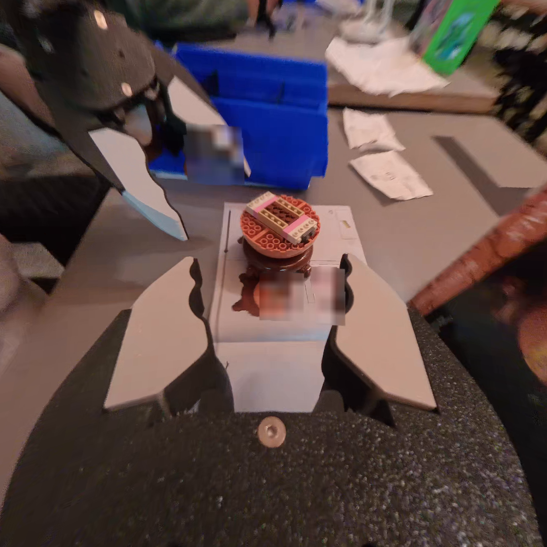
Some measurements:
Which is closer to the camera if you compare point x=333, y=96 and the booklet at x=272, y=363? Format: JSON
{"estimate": "booklet at x=272, y=363"}
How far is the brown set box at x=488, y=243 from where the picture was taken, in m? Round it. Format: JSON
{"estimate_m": 0.16}
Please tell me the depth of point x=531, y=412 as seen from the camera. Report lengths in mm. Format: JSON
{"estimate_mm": 135}
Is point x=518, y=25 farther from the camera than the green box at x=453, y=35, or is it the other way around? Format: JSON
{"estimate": "point x=518, y=25"}
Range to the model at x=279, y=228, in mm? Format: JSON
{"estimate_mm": 211}
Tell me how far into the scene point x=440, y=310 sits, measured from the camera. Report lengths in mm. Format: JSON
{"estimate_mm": 204}
